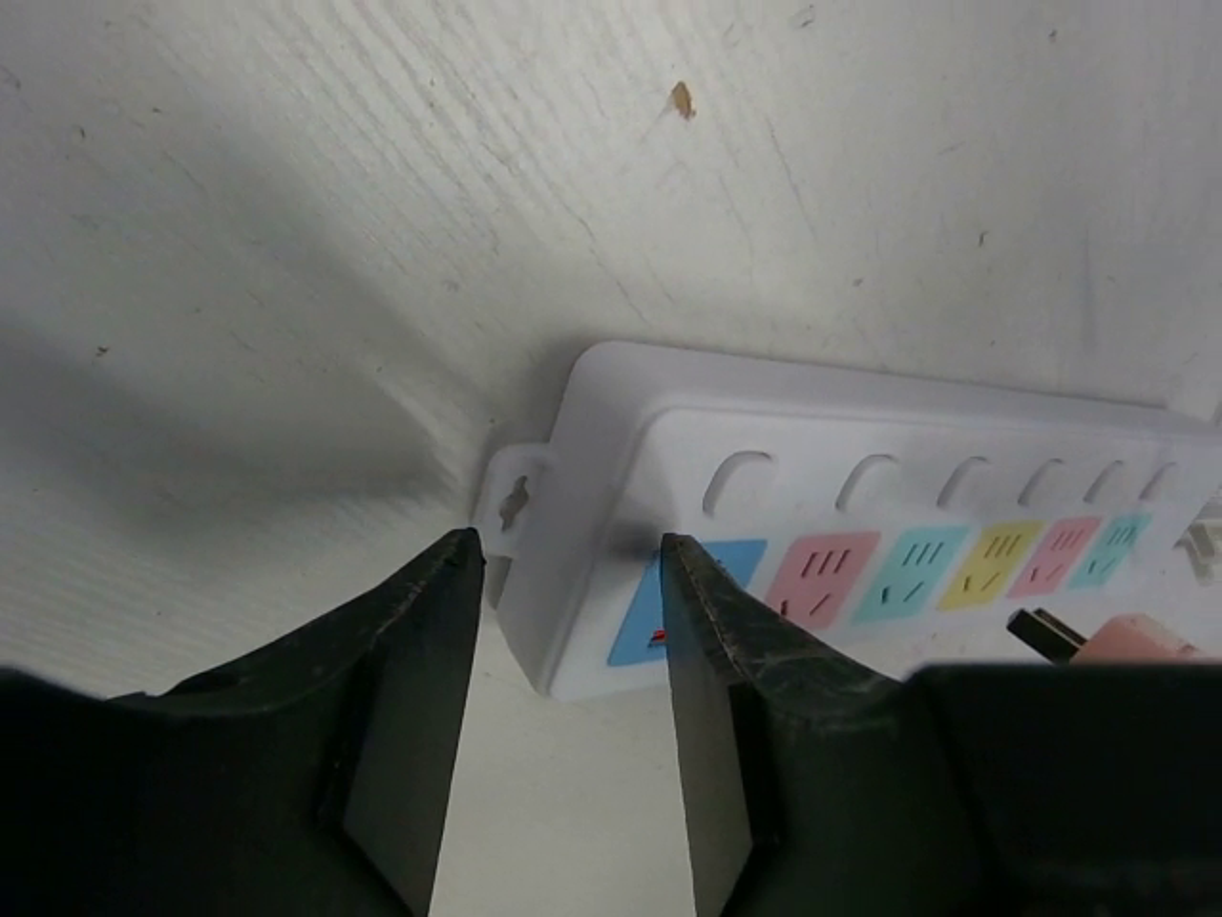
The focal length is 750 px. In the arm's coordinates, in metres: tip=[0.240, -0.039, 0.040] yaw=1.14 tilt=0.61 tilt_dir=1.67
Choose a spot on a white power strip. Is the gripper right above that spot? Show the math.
White power strip: pixel (875, 505)
Going straight down, the gripper lands at: (563, 542)
Offset right in the picture ≈ 0.081 m
Offset up in the picture ≈ -0.014 m, after correcting for the viewing angle (in raw pixels, the point is above the landing spot)
Picture right, in the arm's axes = (cos(yaw), sin(yaw)) = (cos(1.14), sin(1.14)) = (0.418, 0.909)
Picture up, in the arm's axes = (-sin(yaw), cos(yaw)) = (-0.909, 0.418)
Move = offset right × picture right + offset up × picture up = 0.081 × (0.418, 0.909) + (-0.014) × (-0.909, 0.418) = (0.047, 0.068) m
New position = tip + move = (0.240, -0.039) + (0.047, 0.068) = (0.287, 0.029) m
Distance to move = √(0.047² + 0.068²) = 0.083 m
Lined up (within 0.02 m)? 0.083 ≥ 0.02, so no
